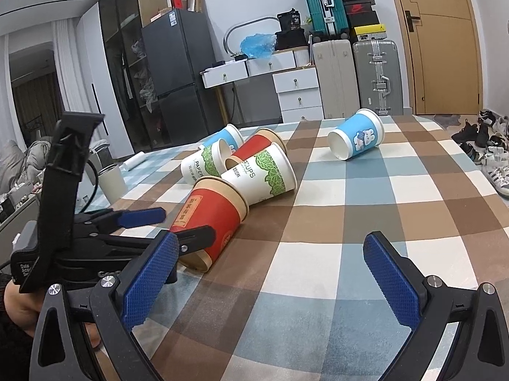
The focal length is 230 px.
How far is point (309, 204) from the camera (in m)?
0.292
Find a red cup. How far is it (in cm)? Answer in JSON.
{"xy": [214, 203], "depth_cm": 22.9}
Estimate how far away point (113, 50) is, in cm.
243.5
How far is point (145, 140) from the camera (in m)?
3.136
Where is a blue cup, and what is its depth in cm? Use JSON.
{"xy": [361, 132], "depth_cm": 35.7}
